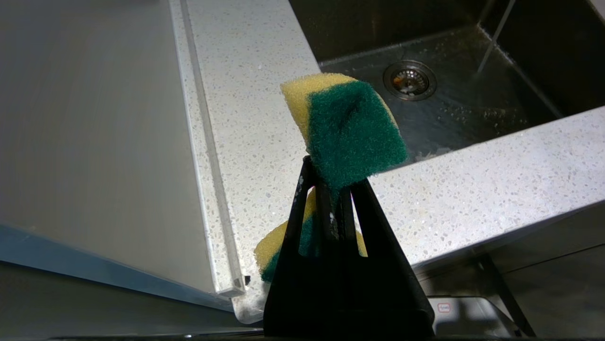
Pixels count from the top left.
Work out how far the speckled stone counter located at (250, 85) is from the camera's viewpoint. I'd say 0.399 m.
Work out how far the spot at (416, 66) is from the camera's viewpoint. I'd say 0.694 m.
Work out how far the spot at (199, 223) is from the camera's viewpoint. I'd say 0.261 m.
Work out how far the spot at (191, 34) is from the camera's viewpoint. I'd say 0.436 m.
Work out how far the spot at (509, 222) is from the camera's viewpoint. I'd say 0.303 m.
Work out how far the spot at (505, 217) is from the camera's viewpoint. I'd say 0.306 m.
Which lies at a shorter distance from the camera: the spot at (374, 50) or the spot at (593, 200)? The spot at (593, 200) is closer.
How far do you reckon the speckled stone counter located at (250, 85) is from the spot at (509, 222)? Estimated: 0.334 m.
